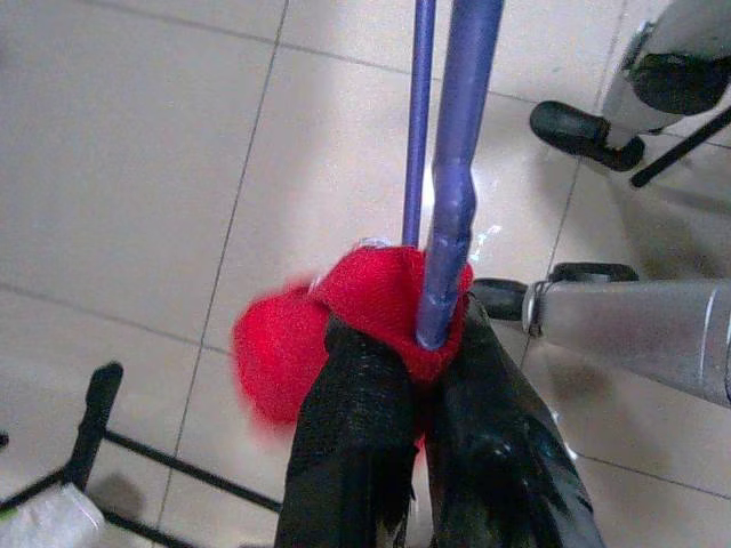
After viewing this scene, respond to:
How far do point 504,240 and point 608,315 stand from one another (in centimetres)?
39.2

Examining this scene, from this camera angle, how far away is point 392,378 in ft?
0.20

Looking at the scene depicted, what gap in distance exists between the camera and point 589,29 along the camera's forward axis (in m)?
0.72

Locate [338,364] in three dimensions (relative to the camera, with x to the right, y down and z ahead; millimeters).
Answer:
(-4, 12, 64)

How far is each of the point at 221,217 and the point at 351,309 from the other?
792 millimetres

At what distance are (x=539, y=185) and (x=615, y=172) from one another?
12.0 centimetres

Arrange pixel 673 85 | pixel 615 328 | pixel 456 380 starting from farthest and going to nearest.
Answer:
pixel 673 85 > pixel 615 328 > pixel 456 380

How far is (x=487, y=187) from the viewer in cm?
74.1

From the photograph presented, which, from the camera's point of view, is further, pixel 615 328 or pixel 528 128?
pixel 528 128

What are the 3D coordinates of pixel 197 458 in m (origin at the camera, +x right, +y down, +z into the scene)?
(-0.309, 0.320, 0.821)

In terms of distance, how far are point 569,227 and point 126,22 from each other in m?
0.85

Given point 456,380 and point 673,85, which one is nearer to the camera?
point 456,380

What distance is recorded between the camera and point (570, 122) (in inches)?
28.02

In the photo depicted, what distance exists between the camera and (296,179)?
79.1cm

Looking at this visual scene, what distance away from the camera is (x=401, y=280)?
2.79 inches

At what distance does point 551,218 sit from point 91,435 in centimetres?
87.8

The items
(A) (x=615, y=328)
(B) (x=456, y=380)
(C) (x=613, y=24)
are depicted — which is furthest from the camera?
(C) (x=613, y=24)

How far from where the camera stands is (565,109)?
720 mm

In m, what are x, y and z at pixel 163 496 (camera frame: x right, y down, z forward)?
(-0.371, 0.390, 0.827)

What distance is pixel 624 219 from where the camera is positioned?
2.380 ft

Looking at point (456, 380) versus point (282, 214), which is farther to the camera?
point (282, 214)

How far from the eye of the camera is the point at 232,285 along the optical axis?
0.81m

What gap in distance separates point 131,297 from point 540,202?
72.3 cm
